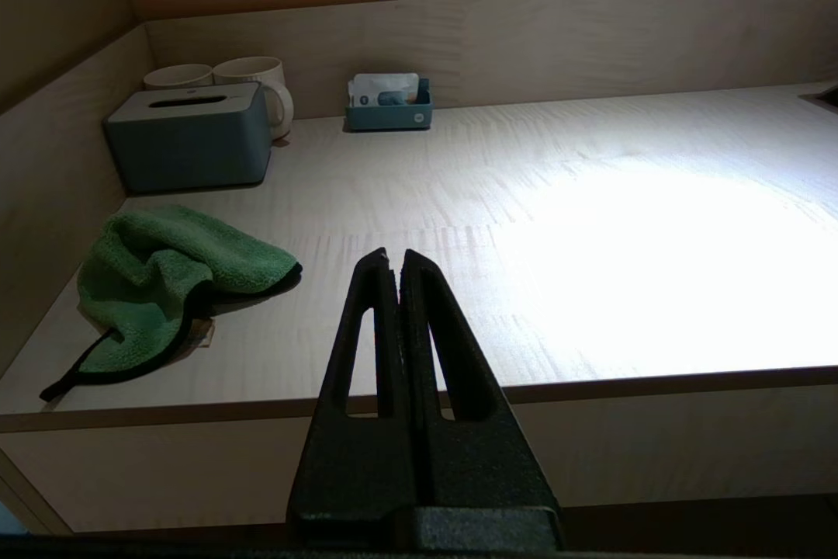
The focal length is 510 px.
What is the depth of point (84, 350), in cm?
38.9
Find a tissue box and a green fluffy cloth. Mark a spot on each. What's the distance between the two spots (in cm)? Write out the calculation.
Tissue box: at (188, 134), depth ≈ 53.7 cm
Green fluffy cloth: at (171, 258), depth ≈ 38.5 cm
Gap across the image ≈ 14.5 cm
Depth gap = 53.7 - 38.5 = 15.2 cm
Total distance = √(gap across the image² + depth gap²) = √(14.5² + 15.2²) = 21.0 cm
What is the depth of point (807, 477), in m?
0.406
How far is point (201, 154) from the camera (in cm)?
55.2
